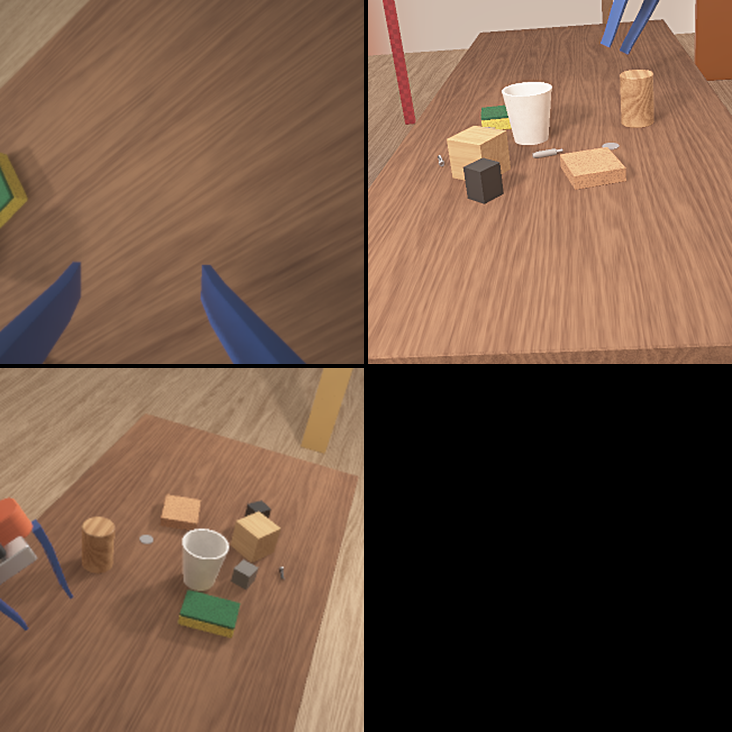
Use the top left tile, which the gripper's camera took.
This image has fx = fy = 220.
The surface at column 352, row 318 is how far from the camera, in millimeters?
178 millimetres
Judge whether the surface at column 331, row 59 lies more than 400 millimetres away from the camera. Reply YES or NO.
NO
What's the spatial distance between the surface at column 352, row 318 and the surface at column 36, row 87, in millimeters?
423 millimetres
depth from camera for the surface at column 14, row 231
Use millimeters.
252 millimetres
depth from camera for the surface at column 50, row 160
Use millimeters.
259 millimetres
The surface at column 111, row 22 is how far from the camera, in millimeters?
276 millimetres
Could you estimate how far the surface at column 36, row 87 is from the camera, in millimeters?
289 millimetres
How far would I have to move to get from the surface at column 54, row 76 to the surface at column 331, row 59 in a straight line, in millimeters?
329 millimetres
